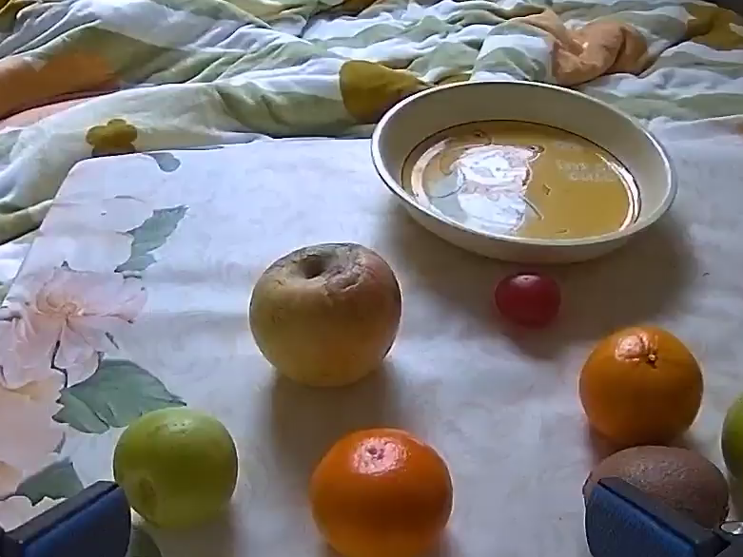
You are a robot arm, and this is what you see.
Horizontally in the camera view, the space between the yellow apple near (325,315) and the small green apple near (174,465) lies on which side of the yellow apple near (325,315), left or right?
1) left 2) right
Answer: 1
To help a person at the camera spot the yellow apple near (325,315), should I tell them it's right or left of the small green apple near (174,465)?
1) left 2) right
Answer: 2
